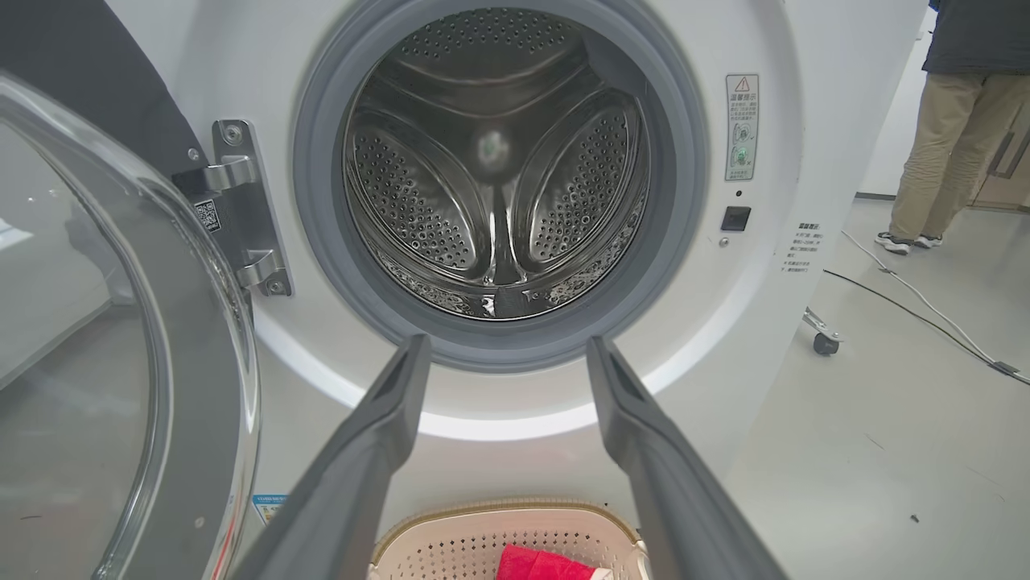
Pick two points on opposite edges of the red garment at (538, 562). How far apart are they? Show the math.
Physical size ≈ 7.6 cm
Edges: (500, 562), (578, 562)
Size in pixels = 578 - 500 = 78 px
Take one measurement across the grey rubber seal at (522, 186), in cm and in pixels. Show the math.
Physical size ≈ 28.8 cm
Edges: (294, 186), (705, 186)
Size in pixels = 705 - 294 = 411 px
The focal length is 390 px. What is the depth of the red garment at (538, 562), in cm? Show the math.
Distance = focal length × physical size / size in pixels = 390 × 7.6 / 78 = 38.0 cm
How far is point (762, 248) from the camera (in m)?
0.302
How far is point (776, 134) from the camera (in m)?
0.265
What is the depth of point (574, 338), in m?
0.340
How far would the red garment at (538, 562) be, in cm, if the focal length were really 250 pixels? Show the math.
Distance = focal length × physical size / size in pixels = 250 × 7.6 / 78 = 24.4 cm
